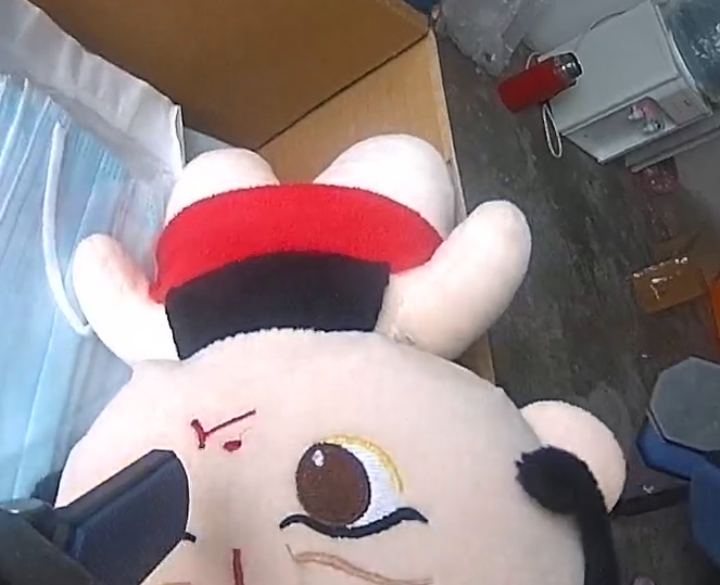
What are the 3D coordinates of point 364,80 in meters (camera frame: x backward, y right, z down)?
(-0.331, 0.001, -0.087)

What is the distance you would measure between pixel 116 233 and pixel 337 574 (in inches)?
5.06

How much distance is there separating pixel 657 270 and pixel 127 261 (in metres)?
1.99

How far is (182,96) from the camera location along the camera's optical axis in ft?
1.06

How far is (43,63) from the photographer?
8.94 inches

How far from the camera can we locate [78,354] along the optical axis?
21.8 cm

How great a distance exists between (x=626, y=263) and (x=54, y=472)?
2026mm

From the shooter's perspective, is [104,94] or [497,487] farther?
[104,94]

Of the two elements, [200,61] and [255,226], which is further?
[200,61]

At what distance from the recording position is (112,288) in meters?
0.22

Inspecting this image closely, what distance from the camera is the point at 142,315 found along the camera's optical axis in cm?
22.1

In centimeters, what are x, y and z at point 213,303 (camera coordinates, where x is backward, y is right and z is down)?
(-21.2, -3.8, 0.3)

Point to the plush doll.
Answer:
[349, 465]

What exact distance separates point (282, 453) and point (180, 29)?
18.1 cm

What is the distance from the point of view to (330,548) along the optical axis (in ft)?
0.52

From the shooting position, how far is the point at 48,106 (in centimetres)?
22.4

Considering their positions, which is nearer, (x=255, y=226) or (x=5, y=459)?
(x=5, y=459)

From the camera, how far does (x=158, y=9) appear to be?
27.4 centimetres
